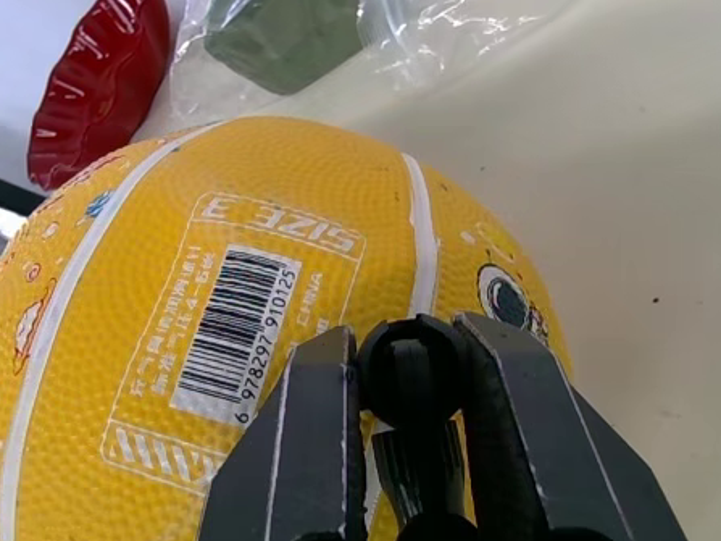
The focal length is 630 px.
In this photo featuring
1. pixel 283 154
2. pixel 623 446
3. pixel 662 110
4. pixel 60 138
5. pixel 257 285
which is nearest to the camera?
pixel 623 446

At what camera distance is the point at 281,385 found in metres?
0.08

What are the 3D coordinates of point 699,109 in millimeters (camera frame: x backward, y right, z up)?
(-229, 120, 57)

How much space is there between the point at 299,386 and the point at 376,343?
0.060 feet

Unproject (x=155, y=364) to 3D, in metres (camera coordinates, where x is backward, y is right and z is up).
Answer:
(-0.109, -0.036, -0.017)

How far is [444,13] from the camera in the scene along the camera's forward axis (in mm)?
324

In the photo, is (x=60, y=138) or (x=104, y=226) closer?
(x=104, y=226)

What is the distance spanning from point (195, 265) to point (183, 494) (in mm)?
42

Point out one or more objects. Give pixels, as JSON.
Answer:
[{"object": "needle", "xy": [412, 373]}]

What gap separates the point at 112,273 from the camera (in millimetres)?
120

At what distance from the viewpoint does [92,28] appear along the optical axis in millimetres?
721

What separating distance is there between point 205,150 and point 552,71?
0.19 m

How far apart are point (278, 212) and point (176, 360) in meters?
0.04

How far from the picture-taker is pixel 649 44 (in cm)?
25.3

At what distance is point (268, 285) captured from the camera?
117 millimetres

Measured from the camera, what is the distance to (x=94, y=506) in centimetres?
10.3

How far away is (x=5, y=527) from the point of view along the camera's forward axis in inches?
4.33

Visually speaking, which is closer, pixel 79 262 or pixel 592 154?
pixel 79 262
